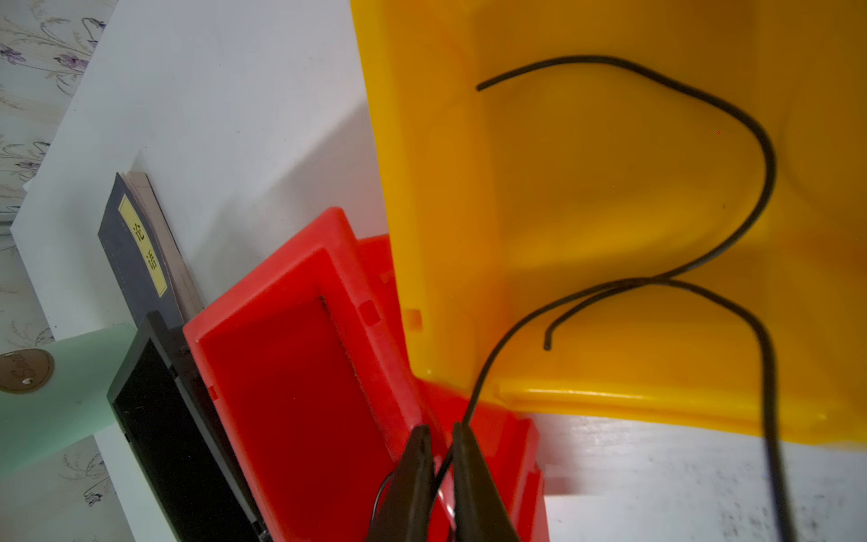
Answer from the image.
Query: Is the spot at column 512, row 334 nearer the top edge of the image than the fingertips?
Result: yes
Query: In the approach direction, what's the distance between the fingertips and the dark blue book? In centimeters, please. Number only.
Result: 21.4
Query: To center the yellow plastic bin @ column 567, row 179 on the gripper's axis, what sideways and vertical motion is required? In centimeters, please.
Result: right: 5.6, up: 6.1
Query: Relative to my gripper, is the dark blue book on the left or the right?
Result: left
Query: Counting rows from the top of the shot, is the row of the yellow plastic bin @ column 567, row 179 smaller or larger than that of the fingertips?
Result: smaller
